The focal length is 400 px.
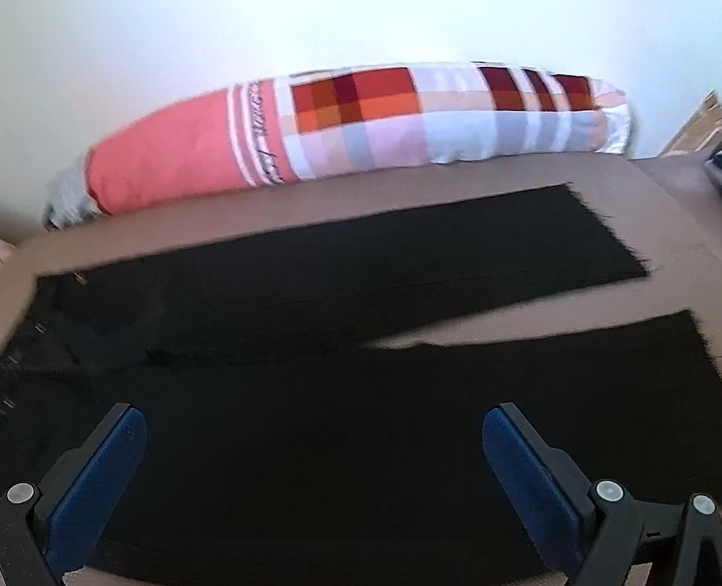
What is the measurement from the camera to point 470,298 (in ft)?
1.222

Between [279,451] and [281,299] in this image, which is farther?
[281,299]

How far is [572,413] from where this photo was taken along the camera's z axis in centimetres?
27.4

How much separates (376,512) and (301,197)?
415 mm

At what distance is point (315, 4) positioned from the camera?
0.437 meters

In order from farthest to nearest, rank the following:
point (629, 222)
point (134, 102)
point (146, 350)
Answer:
point (134, 102) > point (629, 222) > point (146, 350)

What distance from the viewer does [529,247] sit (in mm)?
414

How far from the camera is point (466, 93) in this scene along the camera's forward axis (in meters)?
0.489

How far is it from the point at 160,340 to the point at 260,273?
0.132 meters

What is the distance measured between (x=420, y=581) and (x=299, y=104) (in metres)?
0.539

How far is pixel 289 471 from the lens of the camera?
0.265m

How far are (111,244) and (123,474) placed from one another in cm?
55.5

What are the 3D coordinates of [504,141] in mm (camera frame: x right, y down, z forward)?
(215, -218, 532)

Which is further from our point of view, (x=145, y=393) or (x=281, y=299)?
(x=281, y=299)

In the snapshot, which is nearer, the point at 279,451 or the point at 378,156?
the point at 279,451

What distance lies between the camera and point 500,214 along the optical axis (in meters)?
0.460

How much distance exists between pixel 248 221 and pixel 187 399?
10.69 inches

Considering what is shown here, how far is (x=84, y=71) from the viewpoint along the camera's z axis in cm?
46.5

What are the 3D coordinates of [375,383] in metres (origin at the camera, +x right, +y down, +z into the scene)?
(0.012, 0.072, 0.317)

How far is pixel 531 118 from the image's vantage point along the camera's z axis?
1.668 ft

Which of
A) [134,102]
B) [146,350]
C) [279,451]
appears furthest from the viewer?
[134,102]

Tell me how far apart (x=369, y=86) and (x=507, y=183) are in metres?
0.227

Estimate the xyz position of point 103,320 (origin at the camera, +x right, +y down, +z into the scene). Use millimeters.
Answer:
(-299, 34, 399)
